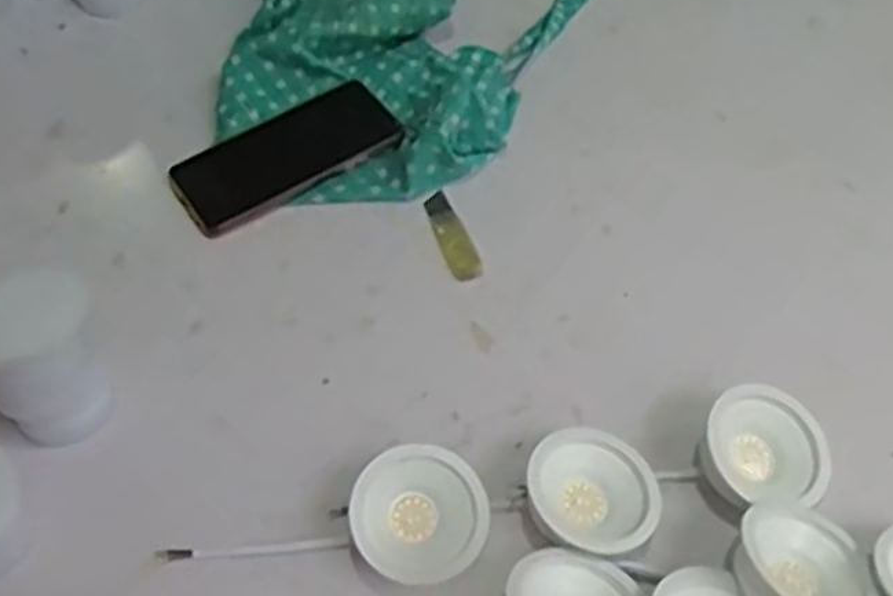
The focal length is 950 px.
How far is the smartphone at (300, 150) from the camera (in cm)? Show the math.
Edge pixels: (184, 208), (385, 107)
Physical span across the view ≈ 16.4 cm
Span in pixels = sqrt((385 - 184)^2 + (208 - 107)^2) = 225 px
Depth = focal length * physical span / span in pixels = 950 * 16.4 / 225 = 69.2 cm
